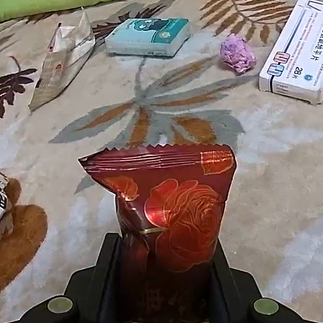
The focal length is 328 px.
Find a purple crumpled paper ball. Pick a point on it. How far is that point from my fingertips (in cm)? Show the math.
Where the fingertips would meet: at (161, 249), depth ≈ 12.9 cm
Purple crumpled paper ball: at (236, 54), depth ≈ 25.5 cm
Ahead = object depth - fingertip depth = 25.5 - 12.9 = 12.6 cm
Right of the fingertips ≈ 6.3 cm
Down from the fingertips ≈ -12.3 cm
Total distance = sqrt(ahead^2 + right^2 + down^2) = sqrt(12.6^2 + 6.3^2 + (-12.3)^2) = 18.7 cm
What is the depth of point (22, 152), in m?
0.272
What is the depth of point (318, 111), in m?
0.216
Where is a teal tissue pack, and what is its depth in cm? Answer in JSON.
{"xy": [148, 36], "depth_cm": 30.0}
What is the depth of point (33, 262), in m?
0.192
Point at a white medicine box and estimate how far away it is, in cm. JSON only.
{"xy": [306, 51], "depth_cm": 23.2}
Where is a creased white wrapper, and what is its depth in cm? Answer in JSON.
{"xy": [63, 62], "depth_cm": 30.8}
